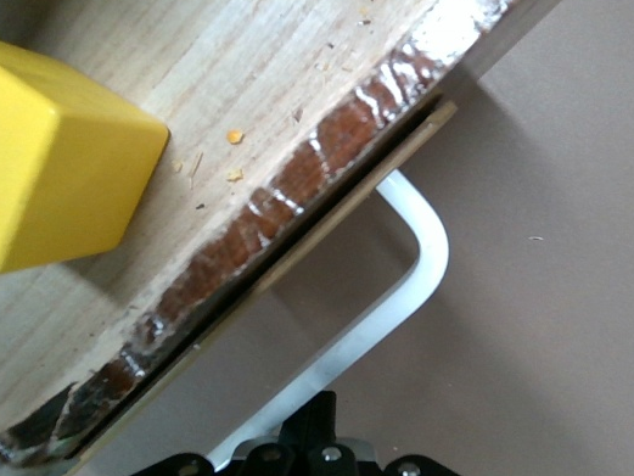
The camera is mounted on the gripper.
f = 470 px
> Of the spot at [170, 294] and the spot at [71, 48], which sits deeper in the scene?
spot at [71, 48]
> What depth would a depth sensor at the camera report for the spot at [158, 93]? Use centimeters. Roughly is fine. Leave out the unit.
17
> The spot at [45, 45] — depth? Use centimeters. Roughly is fine. Leave out the unit.
17
> Tell me the distance from the camera to the spot at [189, 251]. Use centimeters. Roughly is fine. Leave out the unit.
10
